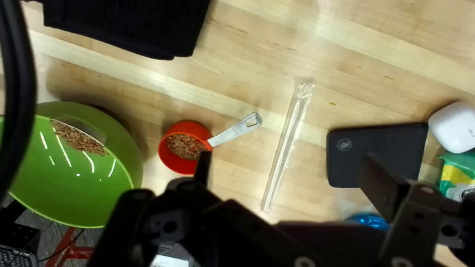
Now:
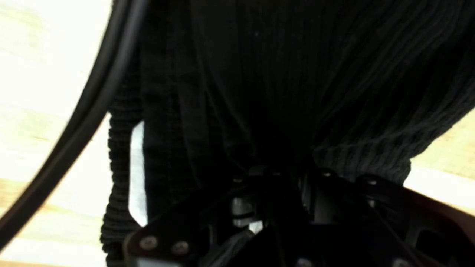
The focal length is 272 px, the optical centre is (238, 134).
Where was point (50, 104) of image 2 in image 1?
out of view
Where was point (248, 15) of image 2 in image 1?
out of view
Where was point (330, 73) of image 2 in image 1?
out of view
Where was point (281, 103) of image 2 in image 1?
out of view
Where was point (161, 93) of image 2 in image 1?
out of view
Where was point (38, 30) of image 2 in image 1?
out of view
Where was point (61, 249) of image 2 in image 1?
[117, 64]
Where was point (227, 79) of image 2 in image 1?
out of view
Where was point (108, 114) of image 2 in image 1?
out of view
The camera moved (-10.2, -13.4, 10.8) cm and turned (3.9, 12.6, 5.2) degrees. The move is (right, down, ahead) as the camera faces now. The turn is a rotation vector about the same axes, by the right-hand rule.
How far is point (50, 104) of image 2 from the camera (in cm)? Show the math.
Match in image 1: out of view, so can't triangulate
Depth by eye ≈ 14.8 cm
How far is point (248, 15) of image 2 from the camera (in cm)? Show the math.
Match in image 1: out of view, so can't triangulate
Depth by eye ≈ 13.9 cm
